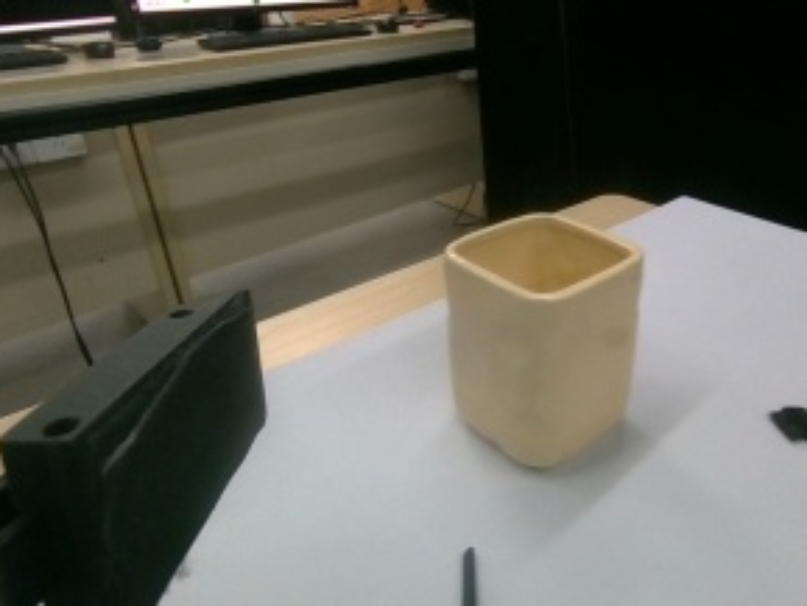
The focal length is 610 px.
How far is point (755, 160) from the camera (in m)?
1.13
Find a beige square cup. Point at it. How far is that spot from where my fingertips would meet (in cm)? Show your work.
Where the fingertips would meet: pixel (535, 311), depth ≈ 11.4 cm
Beige square cup: pixel (543, 275), depth ≈ 36.8 cm
Ahead = object depth - fingertip depth = 36.8 - 11.4 = 25.4 cm
Right of the fingertips ≈ 2.6 cm
Down from the fingertips ≈ -0.5 cm
Straight-line distance = √(ahead² + right² + down²) = √(25.4² + 2.6² + (-0.5)²) = 25.5 cm
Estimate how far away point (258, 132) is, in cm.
146.6
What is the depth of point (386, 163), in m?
1.75
